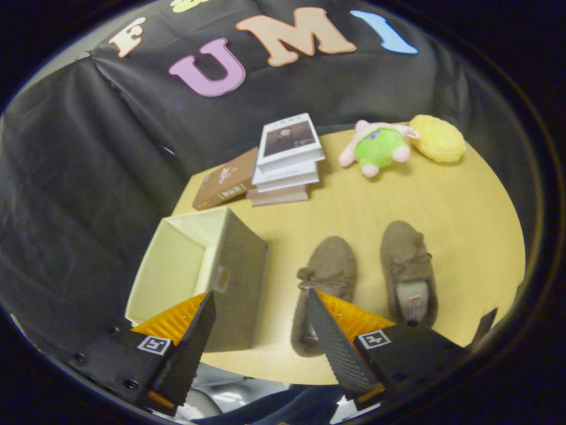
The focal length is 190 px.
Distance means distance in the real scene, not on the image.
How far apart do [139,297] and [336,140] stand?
2.540ft

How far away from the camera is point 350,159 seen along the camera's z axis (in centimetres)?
47.8

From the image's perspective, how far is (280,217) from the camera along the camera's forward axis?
0.473m

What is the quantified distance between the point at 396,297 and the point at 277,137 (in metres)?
0.545

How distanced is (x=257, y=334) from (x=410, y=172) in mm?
548

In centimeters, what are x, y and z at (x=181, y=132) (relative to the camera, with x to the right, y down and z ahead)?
(-48.9, -46.6, 78.9)

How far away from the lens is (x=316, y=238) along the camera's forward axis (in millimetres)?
395

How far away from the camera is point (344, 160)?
486 millimetres

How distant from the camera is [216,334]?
0.695ft

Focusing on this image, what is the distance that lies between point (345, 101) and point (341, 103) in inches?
0.87

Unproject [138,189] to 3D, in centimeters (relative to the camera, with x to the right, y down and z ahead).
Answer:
(-67.4, -13.3, 72.1)

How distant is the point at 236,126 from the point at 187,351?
3.000 feet

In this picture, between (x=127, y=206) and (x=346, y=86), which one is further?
(x=127, y=206)

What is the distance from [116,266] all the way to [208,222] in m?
0.626

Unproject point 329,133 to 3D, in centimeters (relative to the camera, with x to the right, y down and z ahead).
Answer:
(20.5, -38.2, 73.9)

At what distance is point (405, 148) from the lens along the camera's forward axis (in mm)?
343

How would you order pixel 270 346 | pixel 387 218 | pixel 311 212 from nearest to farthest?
pixel 270 346 < pixel 387 218 < pixel 311 212

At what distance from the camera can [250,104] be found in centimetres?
69.4

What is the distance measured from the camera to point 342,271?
0.251 m

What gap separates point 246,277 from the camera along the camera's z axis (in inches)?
12.61

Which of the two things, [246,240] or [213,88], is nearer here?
[246,240]

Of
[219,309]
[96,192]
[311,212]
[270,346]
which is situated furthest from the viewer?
[96,192]

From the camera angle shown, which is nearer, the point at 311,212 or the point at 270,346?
the point at 270,346
